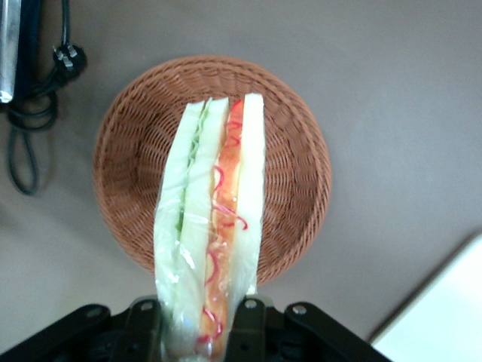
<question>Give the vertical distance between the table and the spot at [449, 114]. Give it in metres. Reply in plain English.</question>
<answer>Measured up from the table, the spot at [449, 114] is at 0.000 m.</answer>
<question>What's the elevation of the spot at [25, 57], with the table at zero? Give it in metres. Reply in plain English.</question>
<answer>Relative to the table, the height of the spot at [25, 57] is 0.026 m.</answer>
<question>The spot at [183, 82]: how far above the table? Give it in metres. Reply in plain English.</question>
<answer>Measured up from the table, the spot at [183, 82] is at 0.037 m.</answer>
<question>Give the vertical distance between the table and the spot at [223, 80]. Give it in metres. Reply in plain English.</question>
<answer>The spot at [223, 80] is 0.038 m above the table.</answer>
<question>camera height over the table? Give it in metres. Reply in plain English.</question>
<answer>The camera is 0.396 m above the table.</answer>
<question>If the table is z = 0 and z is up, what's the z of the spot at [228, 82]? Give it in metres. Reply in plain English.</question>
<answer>Measured up from the table, the spot at [228, 82] is at 0.037 m.</answer>
